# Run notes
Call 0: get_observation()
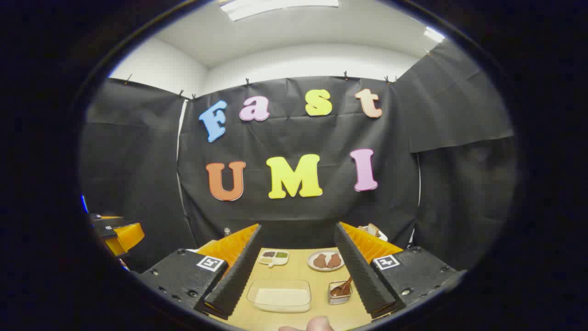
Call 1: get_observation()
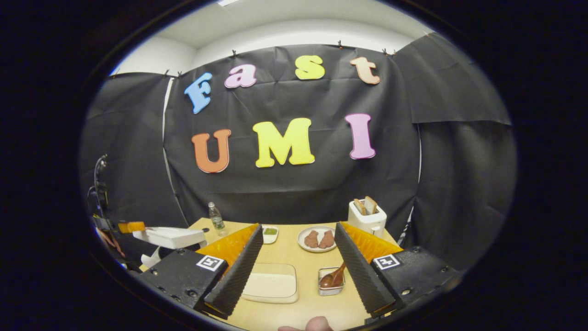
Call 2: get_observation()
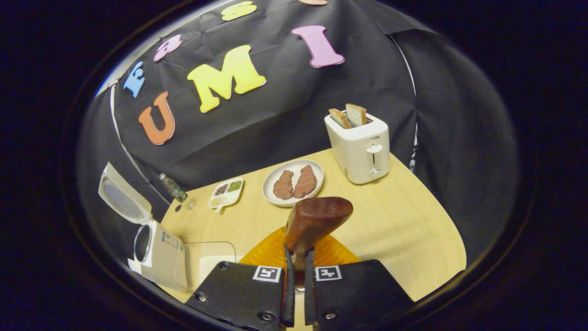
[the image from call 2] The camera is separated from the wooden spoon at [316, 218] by 7 centimetres.
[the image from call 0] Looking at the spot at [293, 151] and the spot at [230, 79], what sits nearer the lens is the spot at [293, 151].
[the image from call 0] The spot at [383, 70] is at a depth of 111 centimetres.
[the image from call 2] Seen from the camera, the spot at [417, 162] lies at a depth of 77 centimetres.
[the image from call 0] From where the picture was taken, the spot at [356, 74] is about 112 centimetres away.
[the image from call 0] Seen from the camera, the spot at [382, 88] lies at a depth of 102 centimetres.
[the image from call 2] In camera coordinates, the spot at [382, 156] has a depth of 31 centimetres.
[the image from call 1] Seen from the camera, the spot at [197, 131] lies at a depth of 83 centimetres.
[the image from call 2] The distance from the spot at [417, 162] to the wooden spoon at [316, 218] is 110 centimetres.
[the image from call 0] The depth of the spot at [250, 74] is 128 centimetres.
